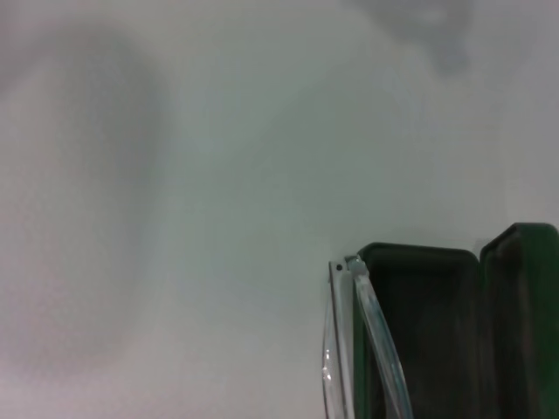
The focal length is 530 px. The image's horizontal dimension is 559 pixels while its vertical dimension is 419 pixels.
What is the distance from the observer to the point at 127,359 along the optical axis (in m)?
0.235

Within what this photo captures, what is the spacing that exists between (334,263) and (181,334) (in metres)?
0.083

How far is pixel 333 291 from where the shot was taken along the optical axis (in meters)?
0.257

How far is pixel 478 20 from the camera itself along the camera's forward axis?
1.113ft

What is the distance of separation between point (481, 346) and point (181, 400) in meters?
0.144

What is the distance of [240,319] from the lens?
250mm

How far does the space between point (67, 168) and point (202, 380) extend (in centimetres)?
11.7

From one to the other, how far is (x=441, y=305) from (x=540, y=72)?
0.175 metres

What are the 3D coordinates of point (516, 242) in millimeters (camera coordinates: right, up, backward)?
(96, -13, -222)

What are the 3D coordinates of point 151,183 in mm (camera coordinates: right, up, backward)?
(-65, 13, -259)

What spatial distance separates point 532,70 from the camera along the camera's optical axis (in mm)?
338

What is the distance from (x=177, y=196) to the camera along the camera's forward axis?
0.260 meters

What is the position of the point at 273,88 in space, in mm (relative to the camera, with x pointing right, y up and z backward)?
(-6, 67, -290)

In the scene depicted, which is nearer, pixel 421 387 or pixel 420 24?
pixel 421 387

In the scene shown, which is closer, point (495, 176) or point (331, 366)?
point (331, 366)

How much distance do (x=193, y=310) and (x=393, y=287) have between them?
0.097m

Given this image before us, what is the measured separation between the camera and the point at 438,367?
0.839ft

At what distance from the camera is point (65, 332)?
0.761ft

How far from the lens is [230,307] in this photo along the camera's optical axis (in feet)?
0.823

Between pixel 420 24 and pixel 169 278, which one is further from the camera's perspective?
pixel 420 24

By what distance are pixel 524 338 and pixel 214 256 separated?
0.140 metres
